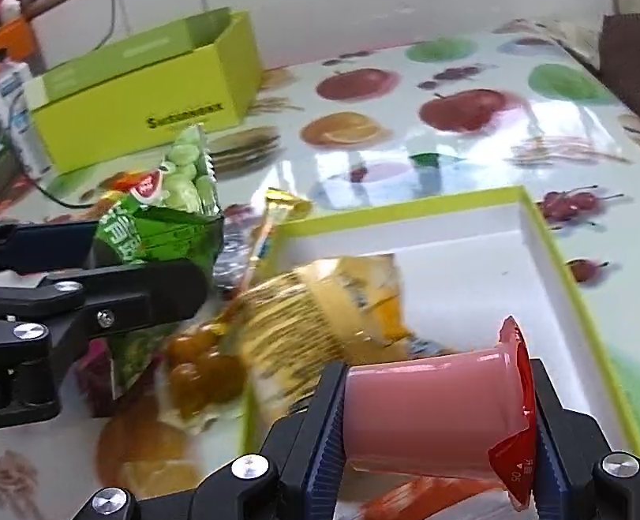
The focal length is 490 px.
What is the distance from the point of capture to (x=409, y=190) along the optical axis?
33.4 centimetres

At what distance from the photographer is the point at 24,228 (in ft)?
0.531

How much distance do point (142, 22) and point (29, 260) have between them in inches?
26.85

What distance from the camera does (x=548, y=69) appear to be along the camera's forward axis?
1.366ft

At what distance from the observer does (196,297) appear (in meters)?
0.144

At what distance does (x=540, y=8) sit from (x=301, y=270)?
0.663 meters

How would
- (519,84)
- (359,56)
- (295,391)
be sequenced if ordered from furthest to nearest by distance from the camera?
1. (359,56)
2. (519,84)
3. (295,391)

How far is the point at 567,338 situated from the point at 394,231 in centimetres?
11.7

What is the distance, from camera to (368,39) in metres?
0.693

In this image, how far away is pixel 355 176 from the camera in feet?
1.195

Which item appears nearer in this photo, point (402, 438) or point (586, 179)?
point (402, 438)

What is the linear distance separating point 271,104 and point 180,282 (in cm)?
41.8

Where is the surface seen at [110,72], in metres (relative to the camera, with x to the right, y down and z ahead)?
(-0.229, -0.189, 0.452)

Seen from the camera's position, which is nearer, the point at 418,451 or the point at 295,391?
the point at 418,451

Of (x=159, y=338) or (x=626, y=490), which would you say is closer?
(x=626, y=490)

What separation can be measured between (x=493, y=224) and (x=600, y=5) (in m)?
0.603

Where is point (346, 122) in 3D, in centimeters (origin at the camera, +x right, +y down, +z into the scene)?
(2.1, -12.6, 43.8)

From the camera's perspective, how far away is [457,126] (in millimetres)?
383

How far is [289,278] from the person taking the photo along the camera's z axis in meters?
0.206

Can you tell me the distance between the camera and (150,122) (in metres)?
0.494

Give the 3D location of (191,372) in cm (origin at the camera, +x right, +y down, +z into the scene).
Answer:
(-6.8, 5.7, 24.0)

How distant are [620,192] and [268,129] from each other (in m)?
0.325

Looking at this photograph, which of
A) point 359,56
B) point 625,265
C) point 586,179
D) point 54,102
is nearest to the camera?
point 625,265
